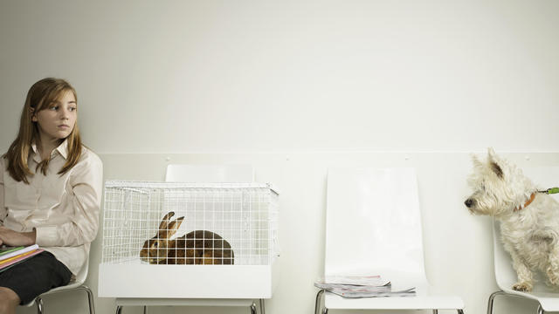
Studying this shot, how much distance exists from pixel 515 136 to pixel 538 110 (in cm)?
18

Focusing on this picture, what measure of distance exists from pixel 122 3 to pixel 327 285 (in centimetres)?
186

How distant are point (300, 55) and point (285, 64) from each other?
92 mm

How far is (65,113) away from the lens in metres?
1.98

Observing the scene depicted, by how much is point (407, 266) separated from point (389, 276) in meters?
0.13

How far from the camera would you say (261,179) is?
2.15 metres

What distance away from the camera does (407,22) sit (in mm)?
2221

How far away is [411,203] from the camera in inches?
78.2

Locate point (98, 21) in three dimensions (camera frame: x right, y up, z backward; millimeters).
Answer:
(-1011, 758, -2328)

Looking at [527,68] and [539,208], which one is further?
[527,68]

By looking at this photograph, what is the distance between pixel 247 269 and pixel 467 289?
1.16m

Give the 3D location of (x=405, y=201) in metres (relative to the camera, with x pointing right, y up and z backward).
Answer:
(0.60, -0.22, -2.00)

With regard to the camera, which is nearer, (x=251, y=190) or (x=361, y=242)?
(x=251, y=190)

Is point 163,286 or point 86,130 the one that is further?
point 86,130

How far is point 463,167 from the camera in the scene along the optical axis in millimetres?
2096

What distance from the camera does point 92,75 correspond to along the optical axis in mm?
2301

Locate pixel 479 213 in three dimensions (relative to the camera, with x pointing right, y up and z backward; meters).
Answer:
(0.88, -0.25, -1.82)

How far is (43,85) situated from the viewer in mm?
1991

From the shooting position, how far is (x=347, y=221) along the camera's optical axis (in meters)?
1.99

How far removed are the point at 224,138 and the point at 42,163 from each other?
2.85 ft

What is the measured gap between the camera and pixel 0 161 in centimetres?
203
